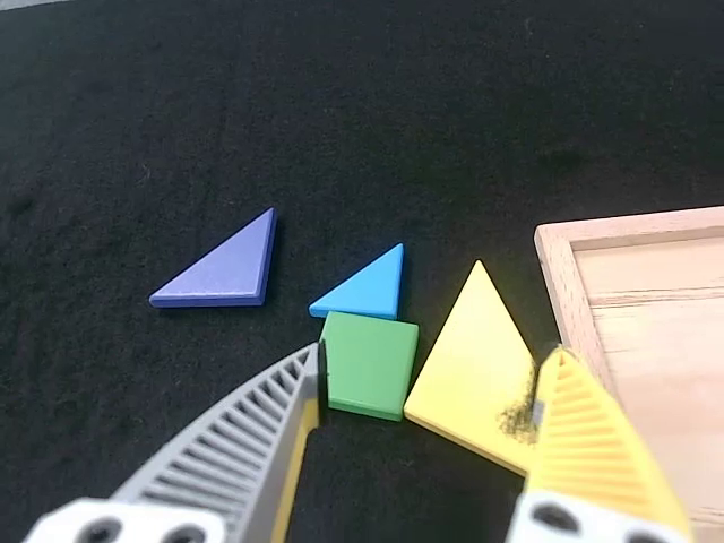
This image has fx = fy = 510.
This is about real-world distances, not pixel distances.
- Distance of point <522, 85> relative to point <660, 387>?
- 15.9 cm
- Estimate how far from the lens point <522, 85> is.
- 25.9 cm
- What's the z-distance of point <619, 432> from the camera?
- 9.5 cm
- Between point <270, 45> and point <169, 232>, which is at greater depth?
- point <270, 45>
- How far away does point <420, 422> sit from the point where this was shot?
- 16.8 cm
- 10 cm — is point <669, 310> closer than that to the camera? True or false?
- false
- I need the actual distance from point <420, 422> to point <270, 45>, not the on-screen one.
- 22.9 cm
